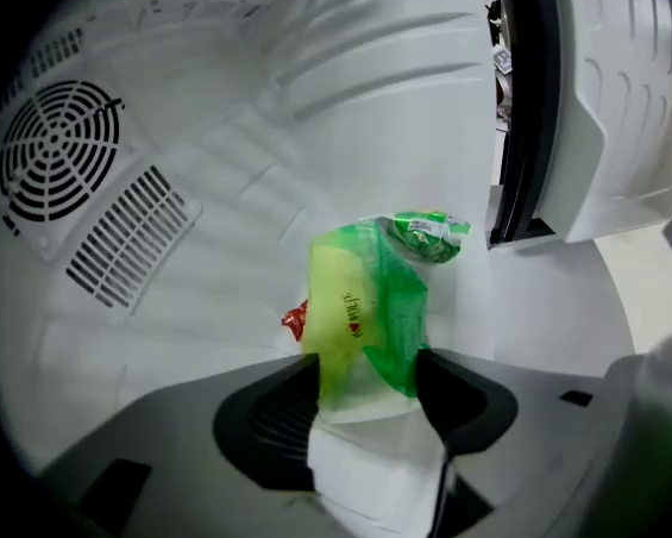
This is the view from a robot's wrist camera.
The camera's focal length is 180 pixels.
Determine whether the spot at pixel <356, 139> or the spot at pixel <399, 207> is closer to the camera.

The spot at pixel <356, 139>.

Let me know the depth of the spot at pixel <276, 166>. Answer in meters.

~0.161 m.

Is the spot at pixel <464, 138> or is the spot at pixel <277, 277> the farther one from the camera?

The spot at pixel <277, 277>.

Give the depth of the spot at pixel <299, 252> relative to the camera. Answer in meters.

~0.200 m.

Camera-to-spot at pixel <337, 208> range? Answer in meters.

~0.222 m.

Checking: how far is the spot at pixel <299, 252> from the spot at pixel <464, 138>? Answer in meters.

~0.196 m.

